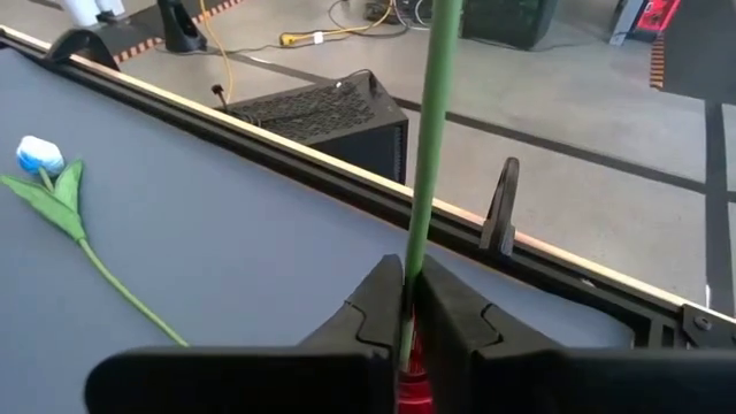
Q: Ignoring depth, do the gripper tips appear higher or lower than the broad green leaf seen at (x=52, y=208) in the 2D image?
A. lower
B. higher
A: A
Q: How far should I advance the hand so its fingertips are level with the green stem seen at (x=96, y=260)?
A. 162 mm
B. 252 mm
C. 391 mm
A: A
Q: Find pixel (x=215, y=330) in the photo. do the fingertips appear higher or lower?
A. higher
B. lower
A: A
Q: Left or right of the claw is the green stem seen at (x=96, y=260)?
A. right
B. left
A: B
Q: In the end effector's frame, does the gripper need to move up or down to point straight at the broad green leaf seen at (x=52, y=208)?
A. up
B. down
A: B
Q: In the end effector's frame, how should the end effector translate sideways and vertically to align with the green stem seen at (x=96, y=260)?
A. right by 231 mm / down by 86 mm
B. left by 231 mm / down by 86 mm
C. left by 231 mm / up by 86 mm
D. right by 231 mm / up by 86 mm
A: B
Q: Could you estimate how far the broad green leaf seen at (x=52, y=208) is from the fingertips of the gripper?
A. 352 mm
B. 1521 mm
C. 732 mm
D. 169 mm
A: A
